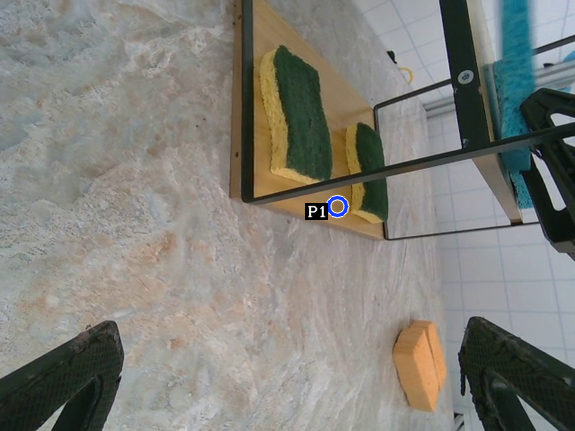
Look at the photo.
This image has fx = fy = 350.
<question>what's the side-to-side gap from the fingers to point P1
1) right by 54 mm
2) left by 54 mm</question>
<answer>1</answer>
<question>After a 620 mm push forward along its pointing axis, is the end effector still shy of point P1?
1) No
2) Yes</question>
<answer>1</answer>
